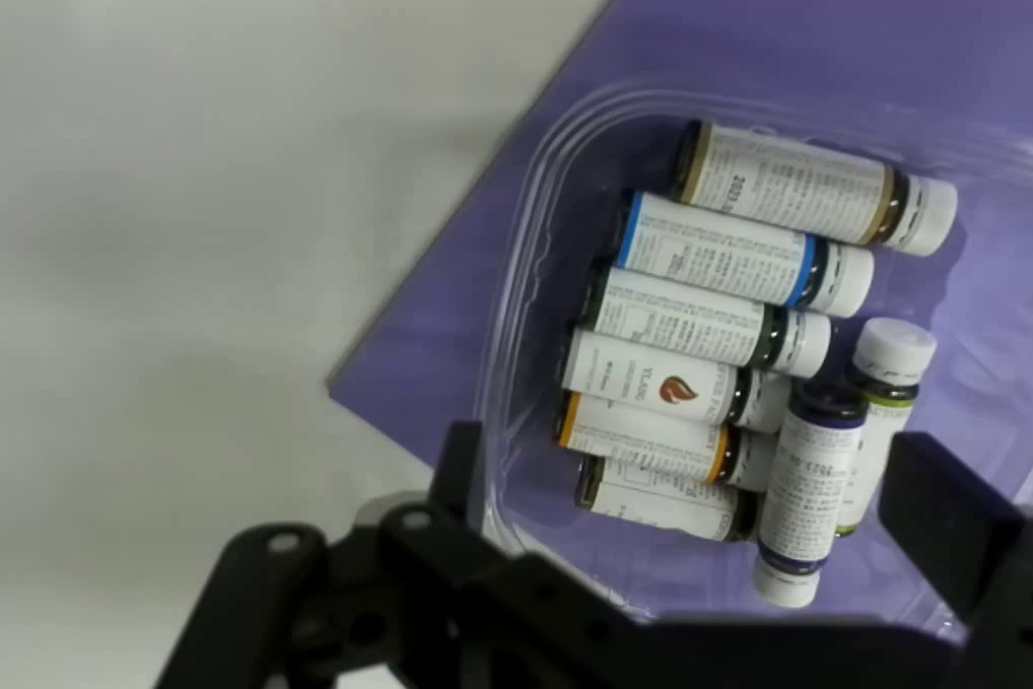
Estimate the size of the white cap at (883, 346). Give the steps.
Physical span ≈ 2.1 cm
Endpoints: (860, 337), (928, 364)
Apparent span = √((928 − 860)² + (364 − 337)²) = 73 px
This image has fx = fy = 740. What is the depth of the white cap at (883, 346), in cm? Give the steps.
Distance from the camera = focal length × physical span / apparent span = 740 × 2.1 / 73 = 21.3 cm
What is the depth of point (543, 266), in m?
0.252
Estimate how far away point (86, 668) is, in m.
0.398
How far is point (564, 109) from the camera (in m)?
0.229
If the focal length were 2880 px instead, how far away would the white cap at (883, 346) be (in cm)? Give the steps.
Distance from the camera = focal length × physical span / apparent span = 2880 × 2.1 / 73 = 82.8 cm
